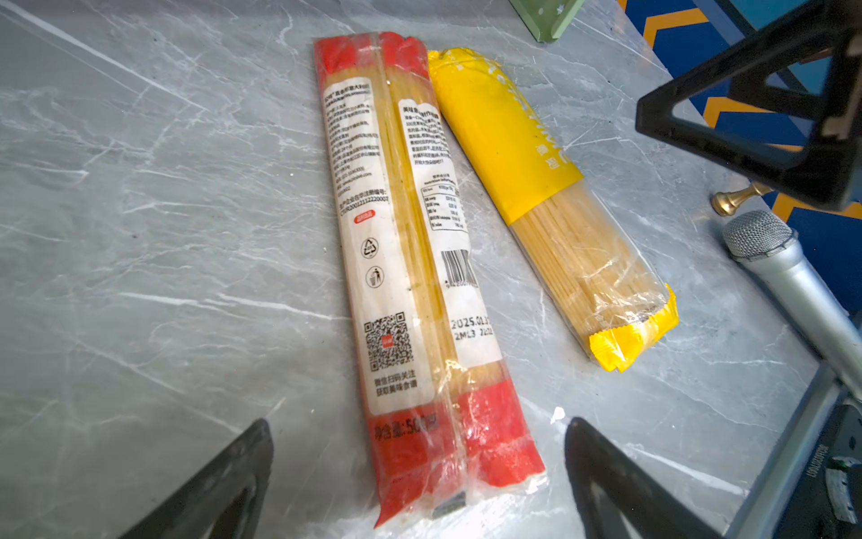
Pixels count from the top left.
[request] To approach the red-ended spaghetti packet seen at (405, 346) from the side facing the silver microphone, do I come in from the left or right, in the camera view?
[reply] right
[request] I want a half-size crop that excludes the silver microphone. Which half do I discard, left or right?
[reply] right
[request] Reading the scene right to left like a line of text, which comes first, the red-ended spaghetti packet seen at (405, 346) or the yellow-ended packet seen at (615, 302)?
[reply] the yellow-ended packet
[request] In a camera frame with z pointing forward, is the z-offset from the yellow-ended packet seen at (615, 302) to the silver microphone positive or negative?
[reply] positive
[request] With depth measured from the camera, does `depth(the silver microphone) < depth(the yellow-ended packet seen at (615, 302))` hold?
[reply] no
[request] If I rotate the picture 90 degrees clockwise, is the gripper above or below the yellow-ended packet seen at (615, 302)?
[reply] above
